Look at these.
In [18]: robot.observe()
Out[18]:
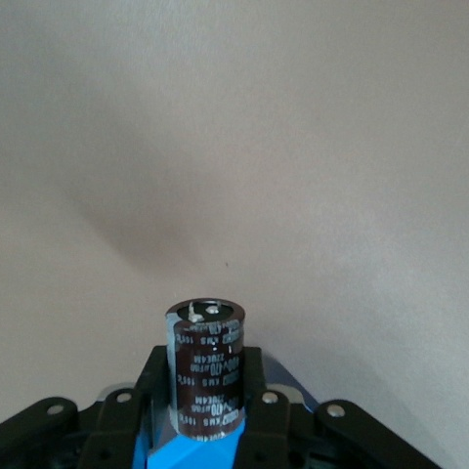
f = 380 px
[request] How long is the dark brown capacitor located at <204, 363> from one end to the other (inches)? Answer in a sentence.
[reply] The length of the dark brown capacitor located at <204, 363> is about 2.1 inches.
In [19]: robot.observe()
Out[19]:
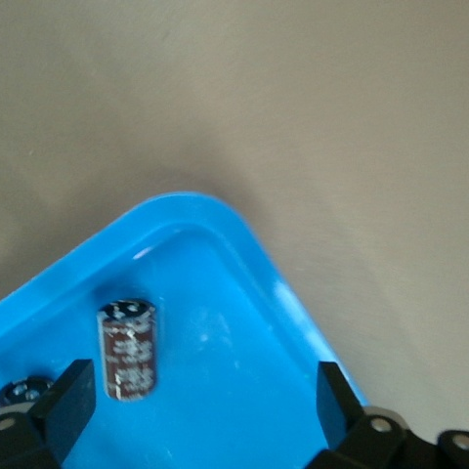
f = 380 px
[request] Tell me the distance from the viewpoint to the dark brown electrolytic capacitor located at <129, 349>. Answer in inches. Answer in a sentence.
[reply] Seen from the camera, the dark brown electrolytic capacitor located at <129, 349> lies at a depth of 7.6 inches.
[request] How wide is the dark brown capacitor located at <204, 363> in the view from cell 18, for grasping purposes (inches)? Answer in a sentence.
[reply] The real width of the dark brown capacitor located at <204, 363> in the view from cell 18 is roughly 1.1 inches.
